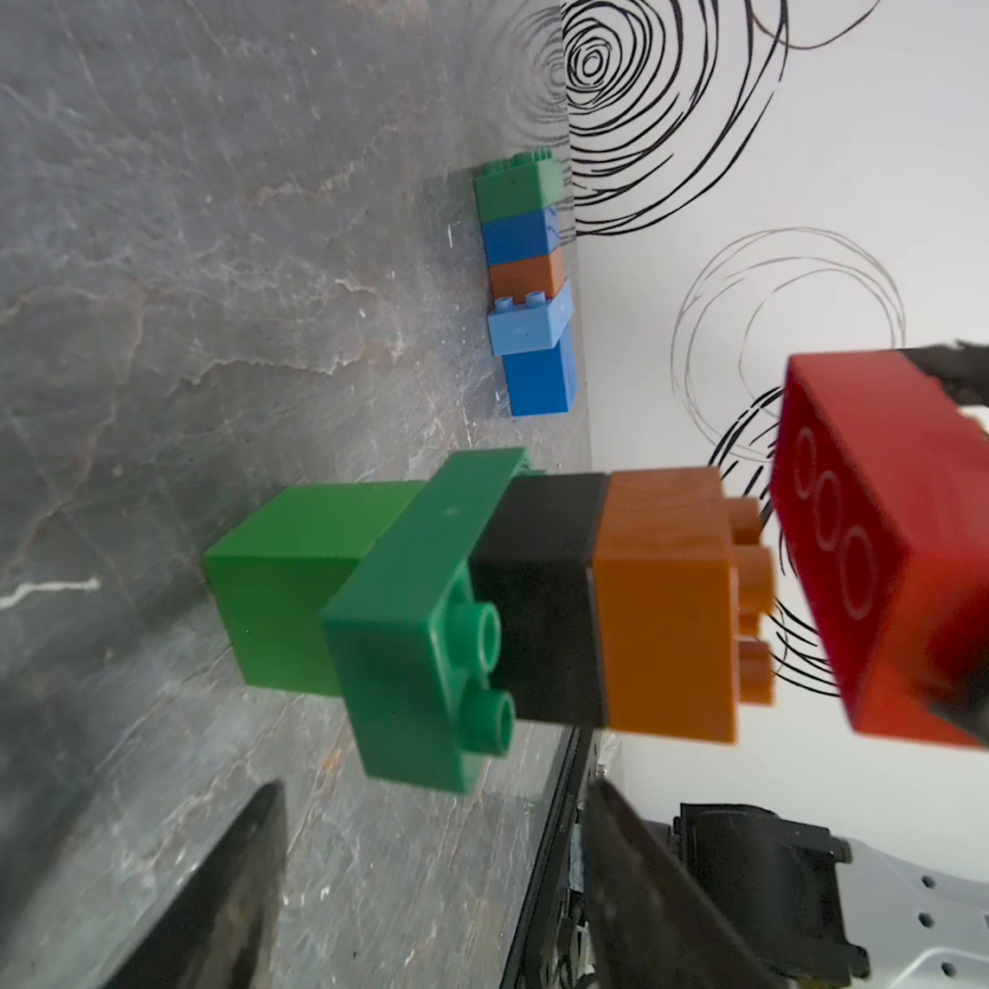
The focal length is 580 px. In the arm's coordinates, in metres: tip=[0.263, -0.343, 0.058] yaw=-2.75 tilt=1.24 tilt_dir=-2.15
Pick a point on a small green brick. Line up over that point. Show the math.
Small green brick: pixel (520, 183)
Going straight down, the gripper lands at: (197, 760)
Gap right in the picture ≈ 0.165 m
Gap up in the picture ≈ 0.196 m
Picture right, in the arm's axes = (cos(yaw), sin(yaw)) = (cos(-2.75), sin(-2.75)) = (-0.924, -0.382)
Picture up, in the arm's axes = (-sin(yaw), cos(yaw)) = (0.382, -0.924)
Move = gap right · picture right + gap up · picture up = 0.165 · (-0.924, -0.382) + 0.196 · (0.382, -0.924) = (-0.078, -0.244) m
Goal = tip + move = (0.263, -0.343) + (-0.078, -0.244) = (0.185, -0.587) m
Distance to move = √((-0.078)² + (-0.244)²) = 0.256 m
Already lined up (within 0.02 m)? 0.256 ≥ 0.02, so no
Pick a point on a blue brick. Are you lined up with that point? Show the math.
Blue brick: pixel (520, 237)
Going straight down, the gripper lands at: (197, 760)
Gap right in the picture ≈ 0.177 m
Gap up in the picture ≈ 0.177 m
Picture right, in the arm's axes = (cos(yaw), sin(yaw)) = (cos(-2.75), sin(-2.75)) = (-0.924, -0.382)
Picture up, in the arm's axes = (-sin(yaw), cos(yaw)) = (0.382, -0.924)
Move = gap right · picture right + gap up · picture up = 0.177 · (-0.924, -0.382) + 0.177 · (0.382, -0.924) = (-0.096, -0.231) m
Goal = tip + move = (0.263, -0.343) + (-0.096, -0.231) = (0.167, -0.574) m
Distance to move = √((-0.096)² + (-0.231)²) = 0.250 m
Lined up (within 0.02 m)? 0.250 ≥ 0.02, so no
